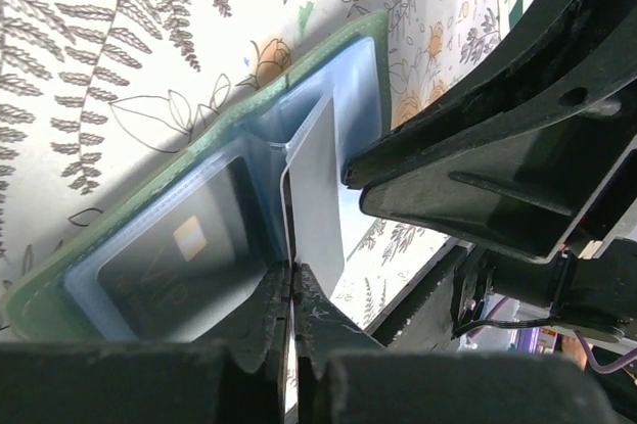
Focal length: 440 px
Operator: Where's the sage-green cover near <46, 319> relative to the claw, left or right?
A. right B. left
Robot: B. left
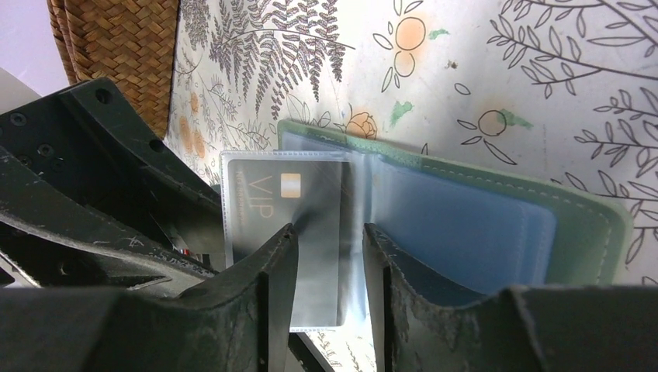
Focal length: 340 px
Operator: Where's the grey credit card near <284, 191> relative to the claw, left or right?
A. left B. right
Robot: A. left
